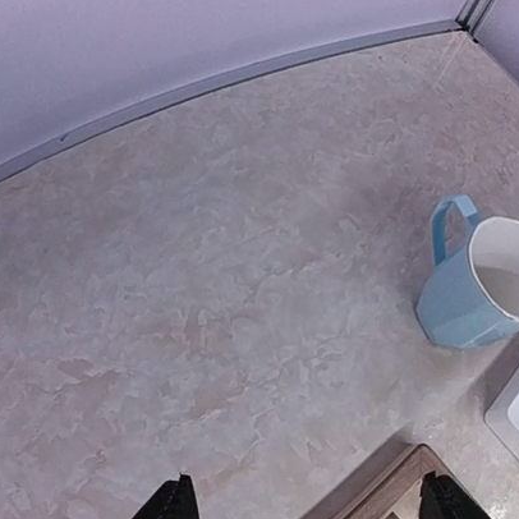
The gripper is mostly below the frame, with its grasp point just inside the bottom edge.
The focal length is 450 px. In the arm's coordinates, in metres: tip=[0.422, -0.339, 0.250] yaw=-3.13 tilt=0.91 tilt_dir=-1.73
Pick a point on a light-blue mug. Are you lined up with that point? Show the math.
Light-blue mug: pixel (518, 298)
Going straight down, the gripper lands at: (237, 483)
Offset right in the picture ≈ 0.214 m
Offset up in the picture ≈ 0.130 m
Picture right, in the arm's axes = (cos(yaw), sin(yaw)) = (cos(-3.13), sin(-3.13)) = (-1.000, -0.012)
Picture up, in the arm's axes = (-sin(yaw), cos(yaw)) = (0.012, -1.000)
Move = offset right × picture right + offset up × picture up = 0.214 × (-1.000, -0.012) + 0.130 × (0.012, -1.000) = (-0.212, -0.133) m
New position = tip + move = (0.422, -0.339) + (-0.212, -0.133) = (0.210, -0.472) m
Length of the move = √((-0.212)² + (-0.133)²) = 0.250 m
Lined up (within 0.02 m)? 0.250 ≥ 0.02, so no
